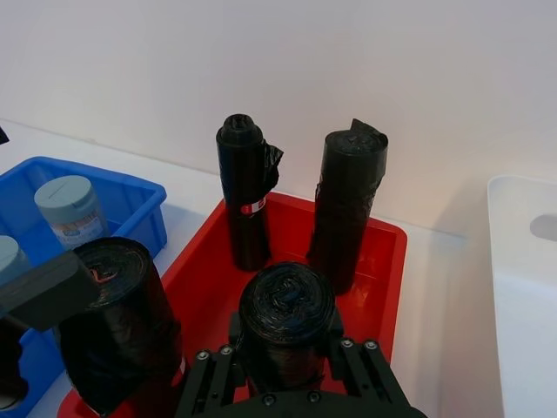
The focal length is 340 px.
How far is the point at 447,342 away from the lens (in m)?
0.314

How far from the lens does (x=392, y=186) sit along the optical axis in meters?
0.403

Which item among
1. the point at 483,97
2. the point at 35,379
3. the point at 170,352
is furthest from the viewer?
the point at 483,97

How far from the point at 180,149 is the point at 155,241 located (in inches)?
6.68

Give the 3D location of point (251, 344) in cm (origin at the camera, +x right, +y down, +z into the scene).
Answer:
(-1.0, 5.7, 14.3)

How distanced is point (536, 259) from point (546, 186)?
83mm

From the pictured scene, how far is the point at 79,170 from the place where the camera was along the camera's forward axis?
14.87 inches

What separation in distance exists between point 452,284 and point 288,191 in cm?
22.5

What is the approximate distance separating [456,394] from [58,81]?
0.599 m

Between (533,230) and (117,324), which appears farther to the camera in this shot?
(533,230)

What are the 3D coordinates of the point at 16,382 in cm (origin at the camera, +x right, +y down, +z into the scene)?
(-6.4, 4.3, 8.4)

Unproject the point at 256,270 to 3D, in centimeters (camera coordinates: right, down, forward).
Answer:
(-2.1, 6.4, 36.1)

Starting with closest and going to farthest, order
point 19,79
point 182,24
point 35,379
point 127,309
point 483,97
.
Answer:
point 127,309
point 35,379
point 483,97
point 182,24
point 19,79

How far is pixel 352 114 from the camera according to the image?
0.365m

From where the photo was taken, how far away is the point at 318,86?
35.9cm

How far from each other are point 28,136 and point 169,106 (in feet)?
0.971

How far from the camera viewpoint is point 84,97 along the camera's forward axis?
0.495 m

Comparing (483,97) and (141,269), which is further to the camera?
(483,97)

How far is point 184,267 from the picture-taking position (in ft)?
0.929

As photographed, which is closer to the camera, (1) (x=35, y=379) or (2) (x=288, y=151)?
(1) (x=35, y=379)

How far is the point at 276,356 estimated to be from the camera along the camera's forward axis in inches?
5.68

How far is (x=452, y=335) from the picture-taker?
0.280 meters

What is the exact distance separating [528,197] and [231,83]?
0.324 meters
